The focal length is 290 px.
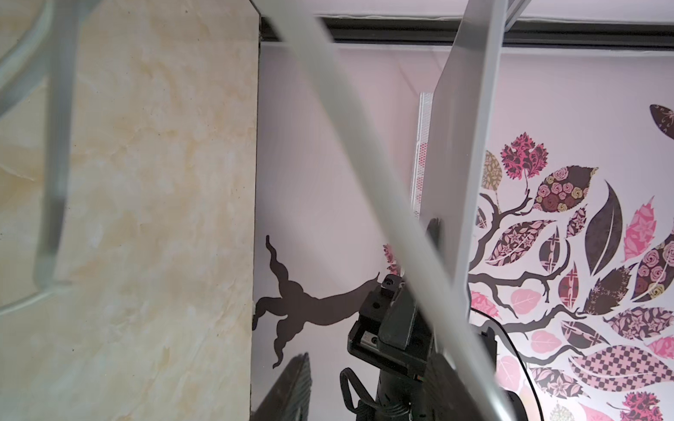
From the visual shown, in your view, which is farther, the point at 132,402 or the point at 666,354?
the point at 666,354

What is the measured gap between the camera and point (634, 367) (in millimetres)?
503

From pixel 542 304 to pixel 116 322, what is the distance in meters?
0.643

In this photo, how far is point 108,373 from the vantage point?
25.8cm

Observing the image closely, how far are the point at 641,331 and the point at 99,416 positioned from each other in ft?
2.679

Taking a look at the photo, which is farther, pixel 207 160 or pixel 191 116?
pixel 207 160

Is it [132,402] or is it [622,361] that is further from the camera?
[622,361]

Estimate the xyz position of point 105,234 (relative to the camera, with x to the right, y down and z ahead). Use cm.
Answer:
(-18.2, 1.8, 25.0)

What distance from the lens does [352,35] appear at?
0.547 m

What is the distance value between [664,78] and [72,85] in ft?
2.785

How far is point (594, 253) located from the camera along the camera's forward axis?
19.95 inches

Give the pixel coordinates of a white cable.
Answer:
(350, 140)

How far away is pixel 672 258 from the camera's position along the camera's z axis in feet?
1.595

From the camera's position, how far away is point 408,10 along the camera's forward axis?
19.59 inches

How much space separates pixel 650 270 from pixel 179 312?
78.8 centimetres

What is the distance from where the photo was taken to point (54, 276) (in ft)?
0.704

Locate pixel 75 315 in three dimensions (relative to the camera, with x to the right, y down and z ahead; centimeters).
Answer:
(-18.7, 7.2, 23.0)

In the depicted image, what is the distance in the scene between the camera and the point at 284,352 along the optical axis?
24.30 inches
